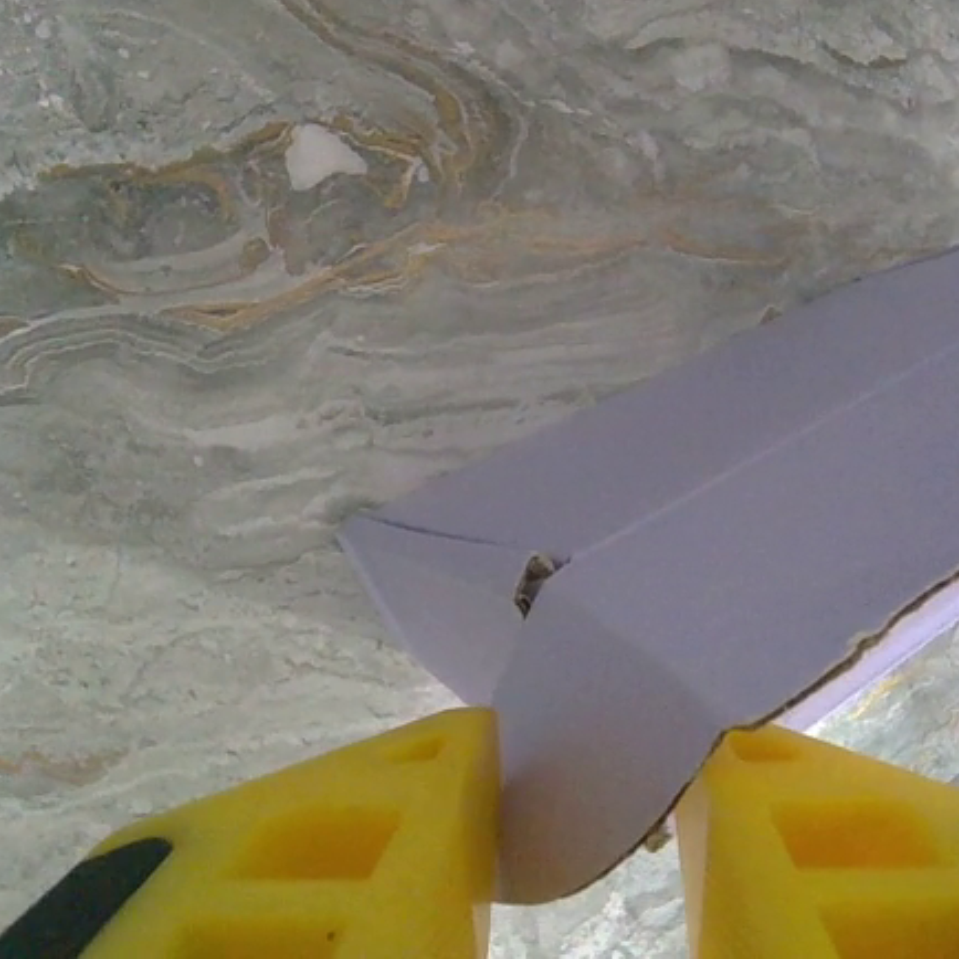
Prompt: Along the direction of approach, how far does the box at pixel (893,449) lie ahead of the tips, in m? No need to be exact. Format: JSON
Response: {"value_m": 0.03}

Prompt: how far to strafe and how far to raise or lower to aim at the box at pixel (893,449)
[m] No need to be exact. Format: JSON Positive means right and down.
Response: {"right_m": 0.04, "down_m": -0.02}

